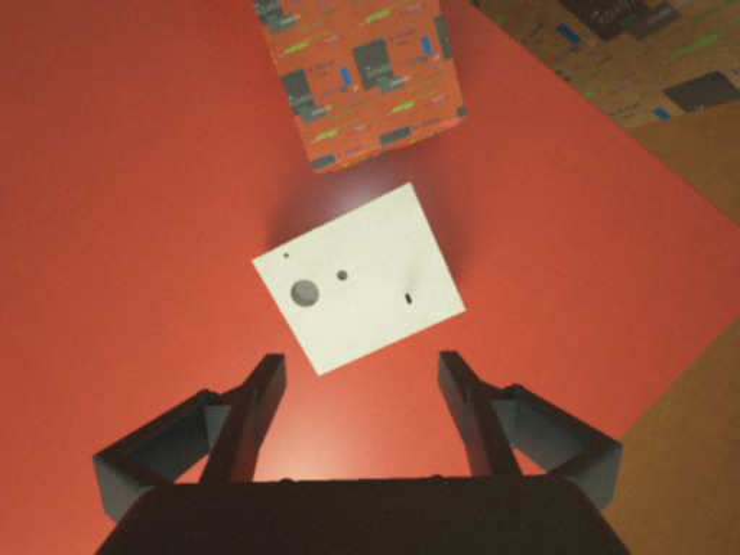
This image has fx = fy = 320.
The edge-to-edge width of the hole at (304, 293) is 2.6 centimeters.
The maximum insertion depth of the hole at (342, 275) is 1.3 centimeters.
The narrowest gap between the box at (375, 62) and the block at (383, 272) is 3.1 centimeters.
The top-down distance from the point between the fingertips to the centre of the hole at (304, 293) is 5.3 centimeters.
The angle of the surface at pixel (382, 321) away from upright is 90 deg.
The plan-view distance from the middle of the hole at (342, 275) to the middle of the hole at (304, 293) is 3.7 centimeters.
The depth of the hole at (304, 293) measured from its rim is 2.2 centimeters.
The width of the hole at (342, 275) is 1.0 centimeters.
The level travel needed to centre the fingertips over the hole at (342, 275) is 2.3 centimeters.
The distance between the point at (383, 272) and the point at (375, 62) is 15.8 centimeters.
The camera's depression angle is 76 deg.
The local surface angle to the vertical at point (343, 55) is 90 deg.
